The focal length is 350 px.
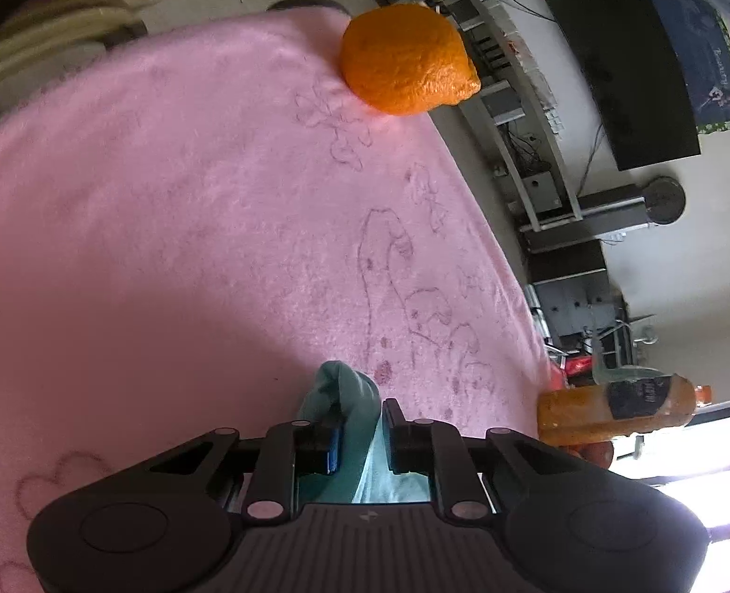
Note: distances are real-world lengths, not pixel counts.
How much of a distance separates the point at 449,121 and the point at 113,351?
193.0 centimetres

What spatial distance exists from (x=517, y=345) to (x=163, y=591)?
45.0cm

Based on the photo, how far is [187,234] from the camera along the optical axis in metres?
0.120

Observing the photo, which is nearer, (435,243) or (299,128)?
(299,128)

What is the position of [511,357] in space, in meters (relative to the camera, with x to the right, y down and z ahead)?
(0.175, 0.071, 0.389)

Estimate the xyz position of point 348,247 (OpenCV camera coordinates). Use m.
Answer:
(-0.009, -0.027, 0.195)

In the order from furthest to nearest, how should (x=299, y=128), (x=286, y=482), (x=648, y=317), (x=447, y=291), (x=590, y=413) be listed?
1. (x=648, y=317)
2. (x=590, y=413)
3. (x=447, y=291)
4. (x=299, y=128)
5. (x=286, y=482)

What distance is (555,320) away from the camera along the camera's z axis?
218.1 centimetres

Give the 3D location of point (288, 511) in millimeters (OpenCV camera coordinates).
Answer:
(-15, 41, 57)

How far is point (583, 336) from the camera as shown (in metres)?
2.085

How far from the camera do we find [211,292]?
4.90 inches

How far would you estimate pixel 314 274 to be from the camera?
0.170 metres

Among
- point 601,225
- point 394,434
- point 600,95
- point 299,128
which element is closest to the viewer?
point 394,434

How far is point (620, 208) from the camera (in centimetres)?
174.6

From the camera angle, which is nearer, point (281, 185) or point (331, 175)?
point (281, 185)

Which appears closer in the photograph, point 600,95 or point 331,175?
point 331,175

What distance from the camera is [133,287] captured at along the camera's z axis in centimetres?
10.0

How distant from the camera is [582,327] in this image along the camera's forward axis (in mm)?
2102

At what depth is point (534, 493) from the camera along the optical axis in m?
0.057

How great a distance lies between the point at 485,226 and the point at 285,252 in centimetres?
30.1

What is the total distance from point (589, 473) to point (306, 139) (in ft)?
0.658

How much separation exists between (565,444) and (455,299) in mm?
347

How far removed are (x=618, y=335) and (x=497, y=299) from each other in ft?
7.744
